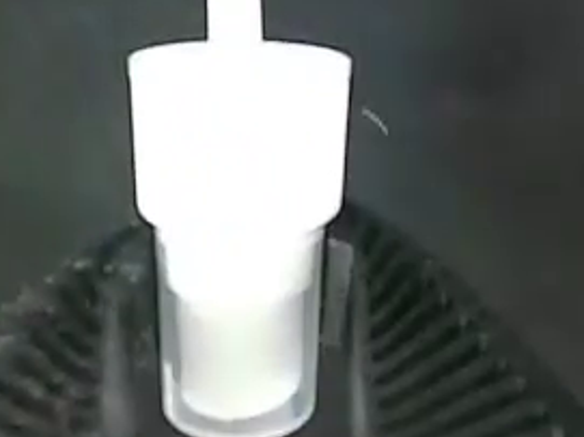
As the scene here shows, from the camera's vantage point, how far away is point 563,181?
0.593 feet

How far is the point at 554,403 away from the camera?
99mm

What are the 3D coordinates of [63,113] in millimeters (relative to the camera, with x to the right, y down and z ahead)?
(-41, -19, 174)

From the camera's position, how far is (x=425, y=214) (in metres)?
0.185

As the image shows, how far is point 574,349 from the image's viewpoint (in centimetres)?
20.2

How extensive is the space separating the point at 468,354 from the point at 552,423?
1.2cm

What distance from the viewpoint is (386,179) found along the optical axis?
0.595 feet

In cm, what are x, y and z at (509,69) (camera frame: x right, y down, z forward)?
(3.8, -2.6, 16.8)

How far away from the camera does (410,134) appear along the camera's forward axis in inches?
6.93

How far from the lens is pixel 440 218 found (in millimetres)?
186

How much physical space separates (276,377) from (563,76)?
78mm

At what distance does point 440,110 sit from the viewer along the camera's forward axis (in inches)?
6.82

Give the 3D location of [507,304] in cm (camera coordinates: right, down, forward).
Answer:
(4.3, 1.7, 19.6)

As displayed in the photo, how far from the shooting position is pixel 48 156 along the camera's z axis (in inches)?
7.07
